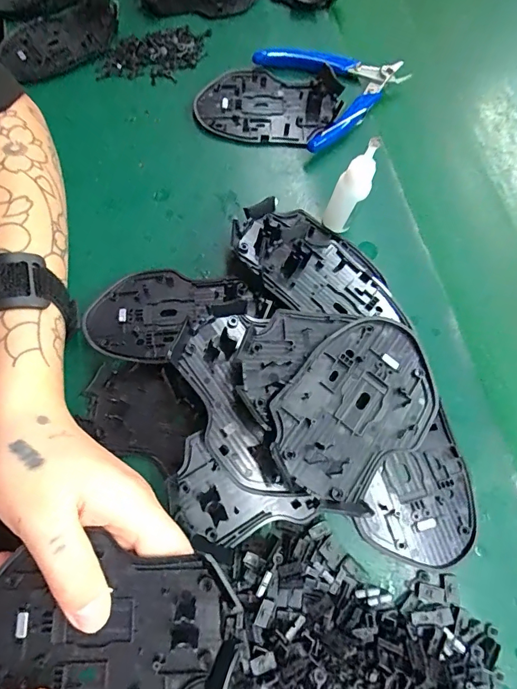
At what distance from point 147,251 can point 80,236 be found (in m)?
0.050

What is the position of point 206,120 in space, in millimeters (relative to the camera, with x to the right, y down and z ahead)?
(-44, -184, 344)

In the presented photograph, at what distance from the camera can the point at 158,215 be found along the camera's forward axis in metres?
0.322

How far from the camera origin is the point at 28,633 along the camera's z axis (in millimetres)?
182

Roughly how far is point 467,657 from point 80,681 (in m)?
0.196

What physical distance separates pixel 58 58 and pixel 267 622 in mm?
461

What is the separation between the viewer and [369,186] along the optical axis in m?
0.279

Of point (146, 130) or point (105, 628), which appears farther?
point (146, 130)

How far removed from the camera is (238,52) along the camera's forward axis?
0.369 m

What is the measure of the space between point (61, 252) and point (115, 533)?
176 millimetres

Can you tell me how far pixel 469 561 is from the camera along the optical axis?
0.250 meters

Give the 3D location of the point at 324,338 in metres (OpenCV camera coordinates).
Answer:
(0.038, -0.003, 0.251)

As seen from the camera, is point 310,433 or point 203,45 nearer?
point 310,433

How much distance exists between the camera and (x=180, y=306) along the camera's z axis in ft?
0.925

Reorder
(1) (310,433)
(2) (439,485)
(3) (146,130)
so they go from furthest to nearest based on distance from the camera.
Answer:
(3) (146,130) > (2) (439,485) > (1) (310,433)

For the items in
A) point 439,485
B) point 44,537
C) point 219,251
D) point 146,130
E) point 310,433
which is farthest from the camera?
point 146,130

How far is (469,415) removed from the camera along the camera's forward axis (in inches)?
11.05

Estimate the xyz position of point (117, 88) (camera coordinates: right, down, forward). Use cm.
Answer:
(-12.3, -22.3, 35.9)

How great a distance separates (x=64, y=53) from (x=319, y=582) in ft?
1.500

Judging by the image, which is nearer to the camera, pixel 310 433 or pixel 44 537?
pixel 44 537

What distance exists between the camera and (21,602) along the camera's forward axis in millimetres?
184

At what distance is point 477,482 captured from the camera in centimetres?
26.7

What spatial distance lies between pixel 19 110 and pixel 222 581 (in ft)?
0.997
